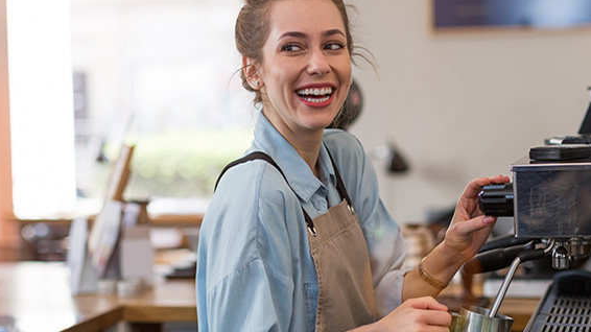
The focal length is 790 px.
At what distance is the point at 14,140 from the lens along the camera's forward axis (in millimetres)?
6092

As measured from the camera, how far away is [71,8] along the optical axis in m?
6.10

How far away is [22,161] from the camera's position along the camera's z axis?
240 inches

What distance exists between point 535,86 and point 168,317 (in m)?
2.51

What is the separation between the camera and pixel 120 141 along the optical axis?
97.2 inches

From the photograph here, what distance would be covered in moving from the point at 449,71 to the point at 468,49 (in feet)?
0.48

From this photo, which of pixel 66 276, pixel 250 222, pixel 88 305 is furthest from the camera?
pixel 66 276

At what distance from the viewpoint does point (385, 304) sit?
1486 millimetres

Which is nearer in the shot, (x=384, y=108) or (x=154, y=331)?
(x=154, y=331)

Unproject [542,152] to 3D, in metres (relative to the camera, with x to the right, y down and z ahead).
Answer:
(0.34, -0.02, 1.06)

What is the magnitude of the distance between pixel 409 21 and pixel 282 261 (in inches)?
123

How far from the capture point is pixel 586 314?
1354 mm

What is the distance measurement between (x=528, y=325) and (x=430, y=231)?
119cm

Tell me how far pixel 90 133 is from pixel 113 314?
13.7 ft

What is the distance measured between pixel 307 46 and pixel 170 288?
1355 millimetres

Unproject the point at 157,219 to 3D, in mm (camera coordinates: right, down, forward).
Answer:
(-974, 379, 5563)

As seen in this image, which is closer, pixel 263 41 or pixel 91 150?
pixel 263 41

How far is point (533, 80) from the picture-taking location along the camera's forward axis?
3.95m

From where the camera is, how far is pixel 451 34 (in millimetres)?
4064

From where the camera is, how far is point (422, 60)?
411cm

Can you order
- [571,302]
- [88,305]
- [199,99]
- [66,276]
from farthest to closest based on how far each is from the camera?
[199,99]
[66,276]
[88,305]
[571,302]

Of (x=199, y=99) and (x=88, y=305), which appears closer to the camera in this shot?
(x=88, y=305)

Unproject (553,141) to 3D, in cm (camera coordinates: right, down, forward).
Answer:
(44, -4, 134)
